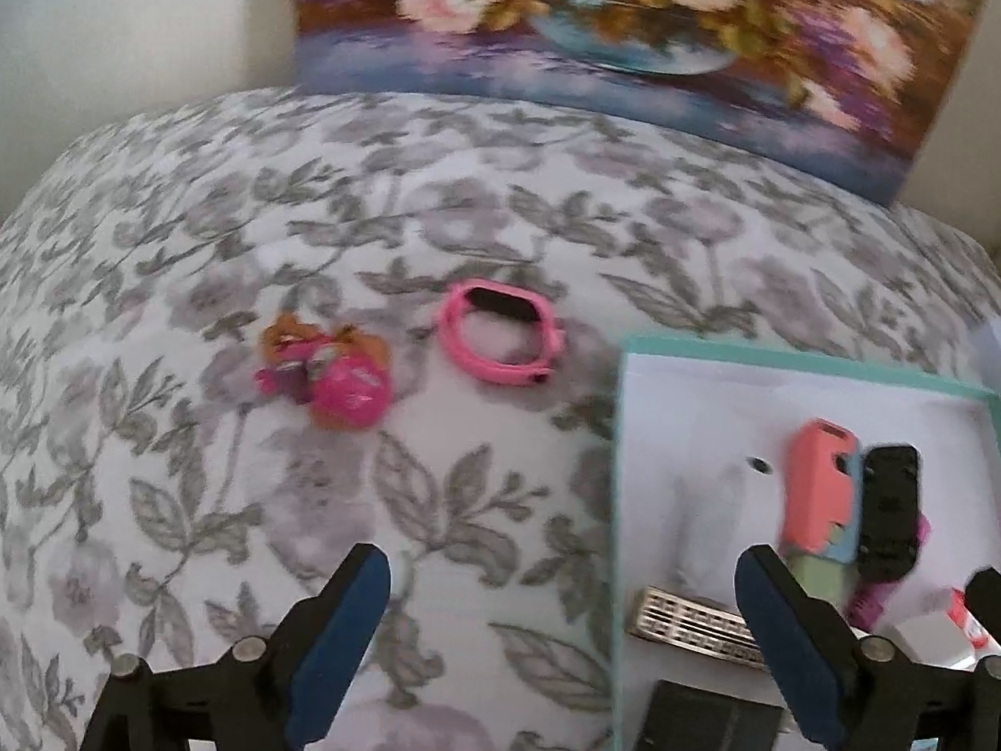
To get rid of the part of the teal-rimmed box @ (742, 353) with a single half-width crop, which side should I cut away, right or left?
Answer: right
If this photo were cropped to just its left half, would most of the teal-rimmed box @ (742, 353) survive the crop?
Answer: no
